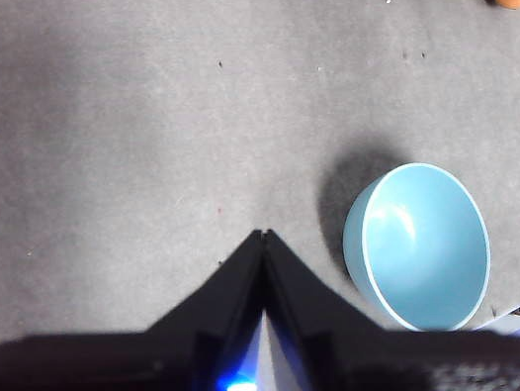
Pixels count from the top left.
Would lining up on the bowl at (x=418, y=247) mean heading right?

Yes.

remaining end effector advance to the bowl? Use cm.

22

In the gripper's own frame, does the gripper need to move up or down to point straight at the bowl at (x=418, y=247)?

down

